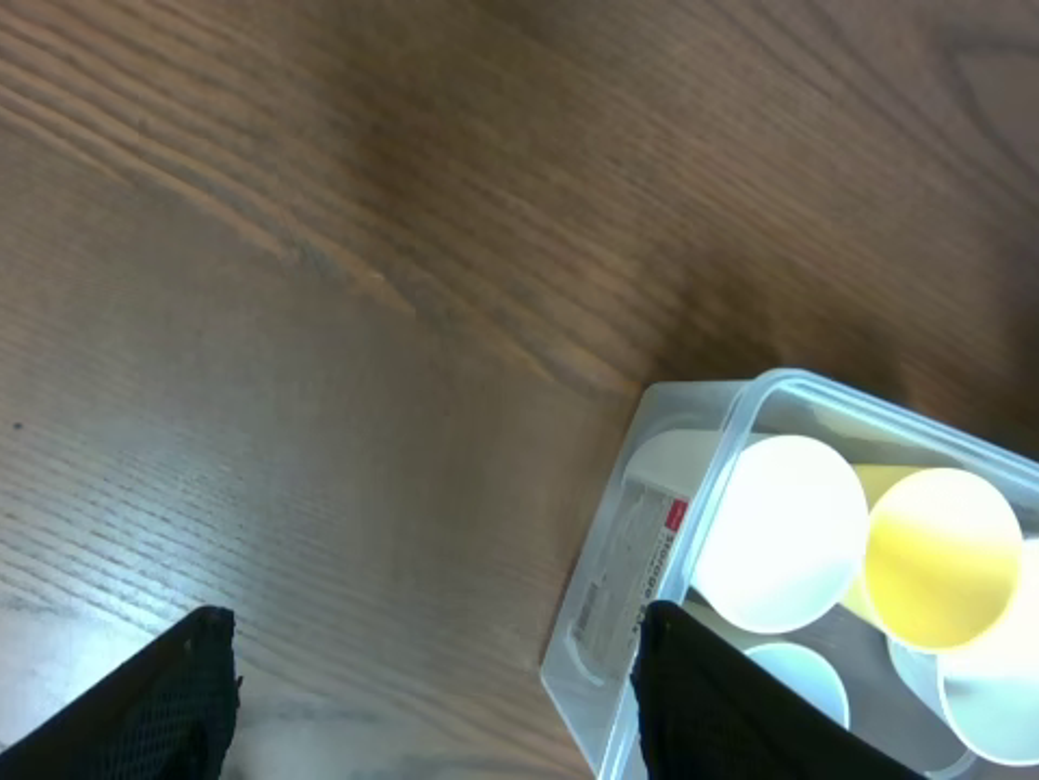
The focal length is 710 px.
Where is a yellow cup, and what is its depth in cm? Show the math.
Position in the image: (931, 588)
Opposite edges: (924, 651), (942, 470)
Size in the image = sqrt((942 - 924)^2 + (651 - 470)^2) = 182 px
Physical size ≈ 7.6 cm
Distance = focal length * physical size / size in the image = 710 * 7.6 / 182 = 29.6 cm
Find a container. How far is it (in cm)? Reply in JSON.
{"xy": [648, 531], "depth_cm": 28.7}
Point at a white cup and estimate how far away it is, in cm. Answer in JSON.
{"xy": [778, 564], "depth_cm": 27.4}
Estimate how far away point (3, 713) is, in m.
0.30
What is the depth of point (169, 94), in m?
0.30
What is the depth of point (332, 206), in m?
0.31
